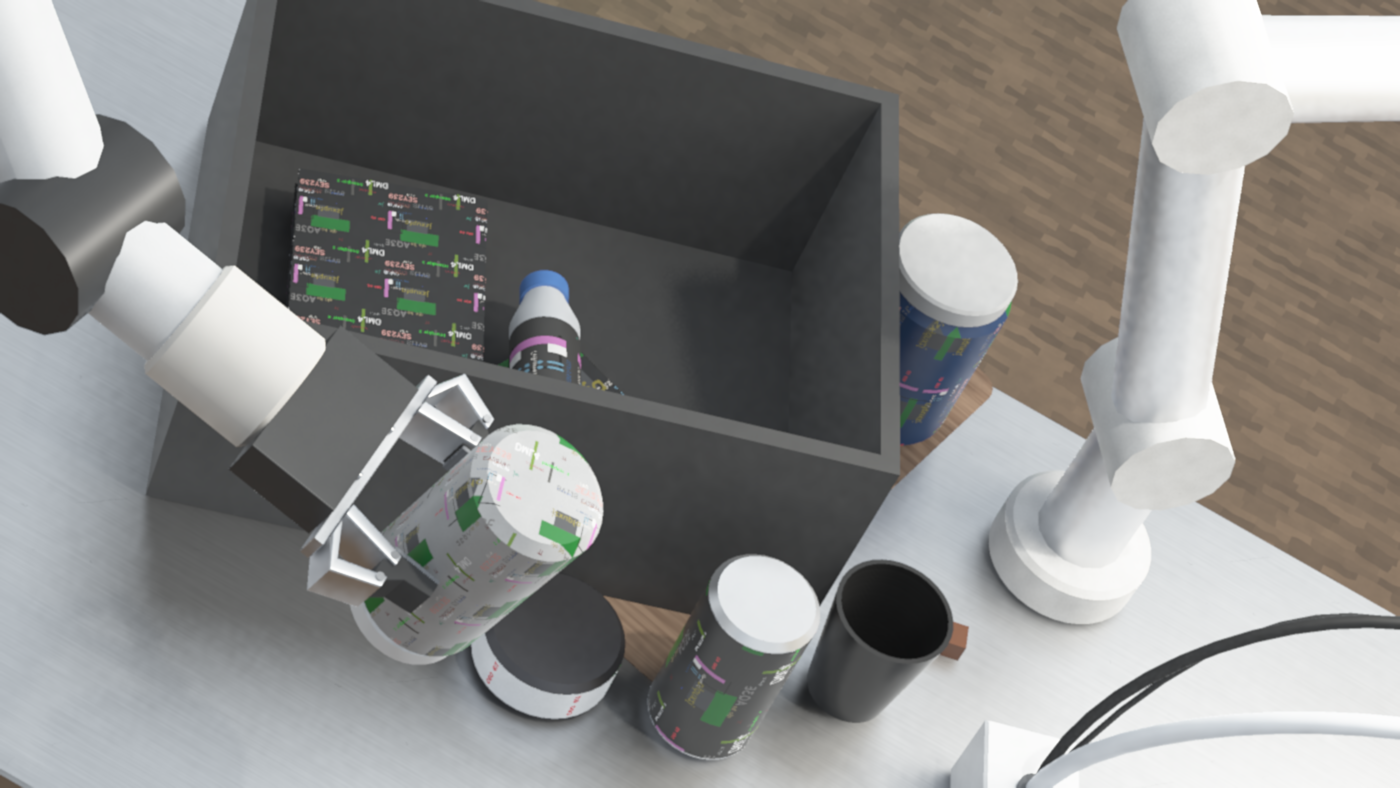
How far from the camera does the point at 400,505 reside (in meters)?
2.07

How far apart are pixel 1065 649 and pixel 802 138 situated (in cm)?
35.7

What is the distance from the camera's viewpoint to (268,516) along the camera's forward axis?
2.08 meters

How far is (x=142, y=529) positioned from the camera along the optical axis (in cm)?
205.6

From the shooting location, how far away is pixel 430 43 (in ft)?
7.17

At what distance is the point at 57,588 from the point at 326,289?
25.9 cm

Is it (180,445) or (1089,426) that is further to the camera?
(1089,426)

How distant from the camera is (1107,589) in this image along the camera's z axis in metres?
2.21

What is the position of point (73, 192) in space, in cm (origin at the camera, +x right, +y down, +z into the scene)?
(-29.7, -9.5, 170.1)

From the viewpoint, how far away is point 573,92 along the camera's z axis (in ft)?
7.27

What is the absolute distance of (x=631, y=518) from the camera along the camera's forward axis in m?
2.07

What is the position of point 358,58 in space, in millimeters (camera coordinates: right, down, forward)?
(-209, -205, 2198)

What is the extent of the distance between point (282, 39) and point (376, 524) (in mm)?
317

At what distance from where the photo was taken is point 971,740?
2108 millimetres

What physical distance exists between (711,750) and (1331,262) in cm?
181.8

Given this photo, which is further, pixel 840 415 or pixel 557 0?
pixel 557 0

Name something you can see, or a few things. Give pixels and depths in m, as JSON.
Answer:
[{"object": "cup", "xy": [877, 639], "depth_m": 2.148}, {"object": "can", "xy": [553, 650], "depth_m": 2.051}]

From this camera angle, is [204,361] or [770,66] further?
[770,66]
